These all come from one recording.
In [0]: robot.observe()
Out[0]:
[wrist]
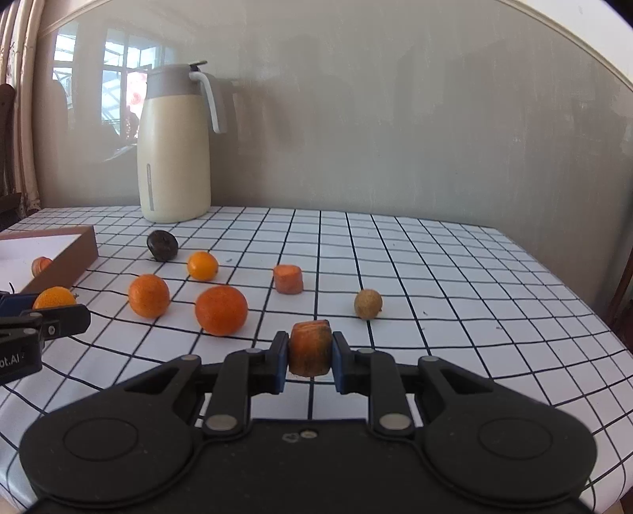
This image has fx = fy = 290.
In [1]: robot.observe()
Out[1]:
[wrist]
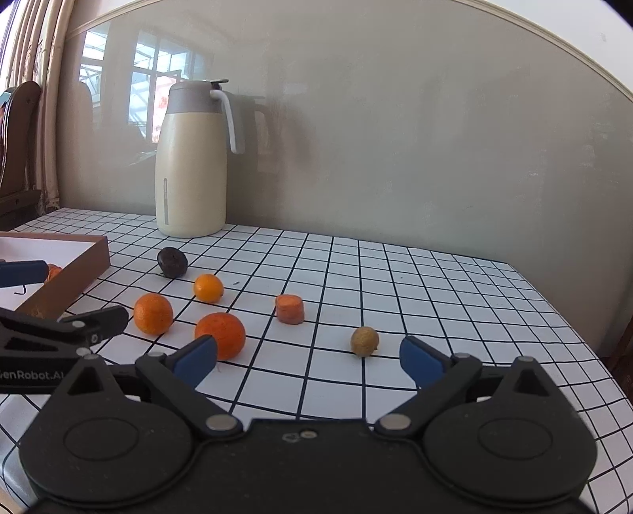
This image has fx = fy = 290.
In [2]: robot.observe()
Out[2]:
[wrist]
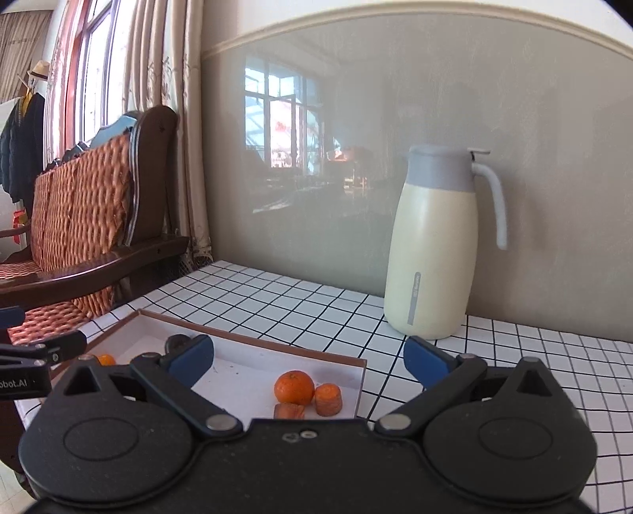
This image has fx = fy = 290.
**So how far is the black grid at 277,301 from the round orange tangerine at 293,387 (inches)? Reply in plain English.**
The 3D distance between the black grid at 277,301 and the round orange tangerine at 293,387 comes to 10.1 inches.

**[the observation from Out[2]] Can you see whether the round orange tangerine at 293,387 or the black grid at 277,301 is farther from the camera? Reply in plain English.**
Ranking the round orange tangerine at 293,387 and the black grid at 277,301 by depth, the farther comes out as the black grid.

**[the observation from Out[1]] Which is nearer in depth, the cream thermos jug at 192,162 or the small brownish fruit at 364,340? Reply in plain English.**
Of the cream thermos jug at 192,162 and the small brownish fruit at 364,340, the lower depth value goes to the small brownish fruit.

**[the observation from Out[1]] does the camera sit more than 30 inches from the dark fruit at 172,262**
No

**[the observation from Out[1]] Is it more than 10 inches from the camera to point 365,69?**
Yes

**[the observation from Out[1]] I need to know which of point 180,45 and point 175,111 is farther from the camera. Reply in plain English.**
In terms of distance to the camera, between point 180,45 and point 175,111 the larger belongs to point 180,45.

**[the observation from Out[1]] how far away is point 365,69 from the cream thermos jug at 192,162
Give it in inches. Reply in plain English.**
The Euclidean distance from the cream thermos jug at 192,162 to point 365,69 measures 14.1 inches.

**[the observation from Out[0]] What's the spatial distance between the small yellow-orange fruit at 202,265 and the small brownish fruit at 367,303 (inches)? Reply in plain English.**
The 3D distance between the small yellow-orange fruit at 202,265 and the small brownish fruit at 367,303 comes to 6.7 inches.

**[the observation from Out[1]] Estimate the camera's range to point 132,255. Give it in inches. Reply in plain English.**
Measured from the camera, point 132,255 is 15.9 inches away.

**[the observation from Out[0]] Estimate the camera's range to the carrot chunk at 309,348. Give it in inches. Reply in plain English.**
In camera coordinates, the carrot chunk at 309,348 has a depth of 4.9 inches.

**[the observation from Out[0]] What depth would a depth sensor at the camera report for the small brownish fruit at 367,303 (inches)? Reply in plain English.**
The small brownish fruit at 367,303 appears at a camera distance of 9.9 inches.

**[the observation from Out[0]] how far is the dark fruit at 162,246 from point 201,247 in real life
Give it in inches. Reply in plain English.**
distance from point 201,247 to the dark fruit at 162,246 is roughly 2.5 inches

